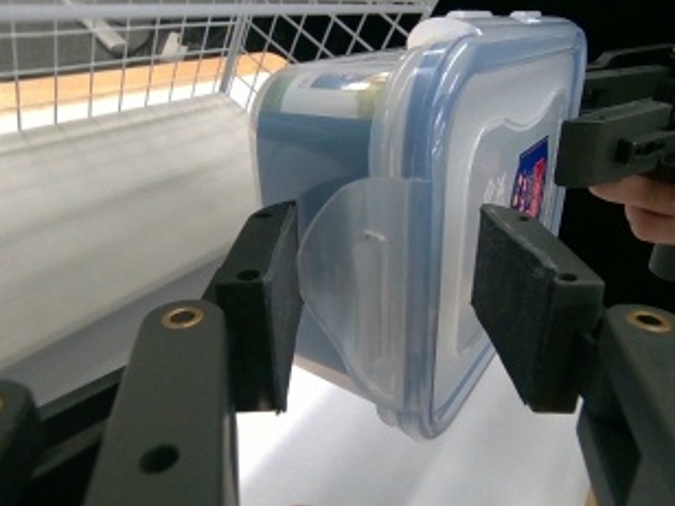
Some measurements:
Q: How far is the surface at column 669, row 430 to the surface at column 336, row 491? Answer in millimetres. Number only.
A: 255
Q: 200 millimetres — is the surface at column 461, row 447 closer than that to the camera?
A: No
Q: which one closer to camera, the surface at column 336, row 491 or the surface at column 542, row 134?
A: surface at column 542, row 134
